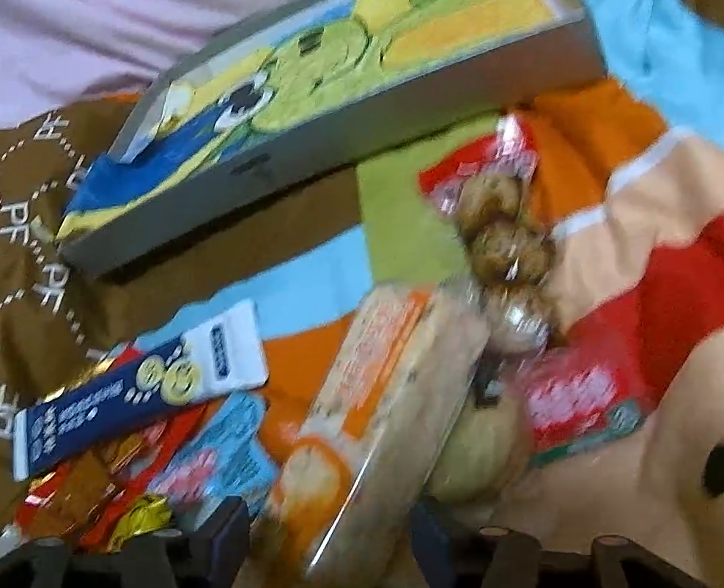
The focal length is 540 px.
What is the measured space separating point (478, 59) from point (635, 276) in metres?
0.114

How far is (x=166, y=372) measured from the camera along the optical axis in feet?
0.824

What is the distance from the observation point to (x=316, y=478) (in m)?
0.133

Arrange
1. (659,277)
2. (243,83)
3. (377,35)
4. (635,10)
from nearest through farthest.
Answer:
(659,277) → (635,10) → (377,35) → (243,83)

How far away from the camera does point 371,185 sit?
0.264 metres

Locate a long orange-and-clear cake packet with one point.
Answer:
(366, 447)

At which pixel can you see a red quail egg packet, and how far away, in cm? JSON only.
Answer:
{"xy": [499, 229], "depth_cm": 20.7}

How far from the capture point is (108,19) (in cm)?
43.9

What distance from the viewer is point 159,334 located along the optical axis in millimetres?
311

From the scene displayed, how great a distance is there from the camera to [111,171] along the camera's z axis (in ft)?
1.294

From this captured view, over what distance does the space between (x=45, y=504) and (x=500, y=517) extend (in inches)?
9.44

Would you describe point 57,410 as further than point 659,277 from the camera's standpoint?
Yes

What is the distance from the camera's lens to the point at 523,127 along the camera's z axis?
220 mm

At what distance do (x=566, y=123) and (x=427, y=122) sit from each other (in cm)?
6.6

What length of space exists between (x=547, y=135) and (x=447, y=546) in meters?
0.193

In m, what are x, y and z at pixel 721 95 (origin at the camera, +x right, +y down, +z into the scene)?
(0.158, -0.094, 0.191)

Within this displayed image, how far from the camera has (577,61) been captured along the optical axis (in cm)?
21.7

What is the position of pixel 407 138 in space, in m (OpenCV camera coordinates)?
(0.022, -0.077, 0.260)

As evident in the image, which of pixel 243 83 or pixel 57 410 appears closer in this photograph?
pixel 57 410
